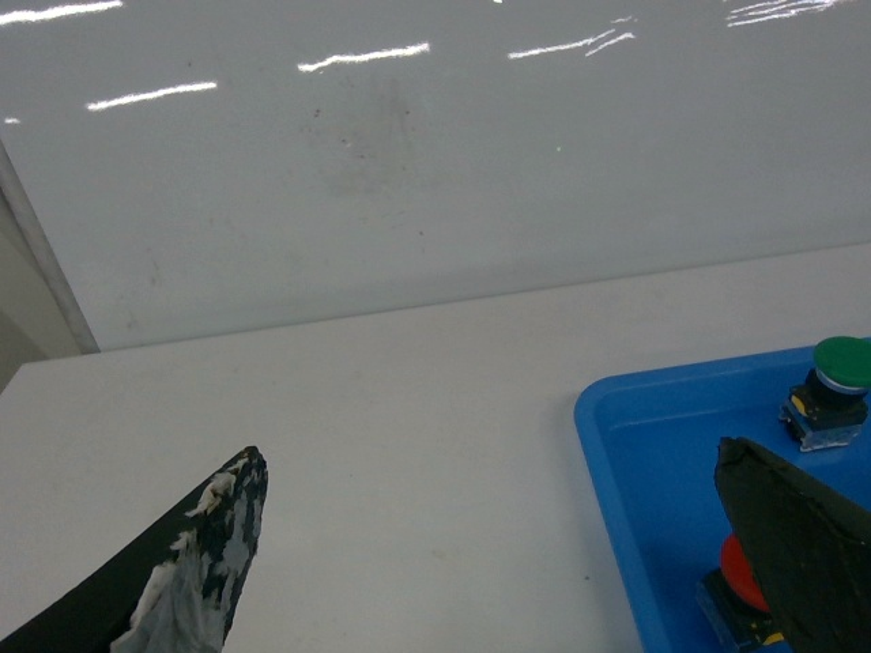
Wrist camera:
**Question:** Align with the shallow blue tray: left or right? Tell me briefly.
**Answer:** From what I can see, right.

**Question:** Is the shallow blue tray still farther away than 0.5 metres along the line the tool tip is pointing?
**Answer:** nope

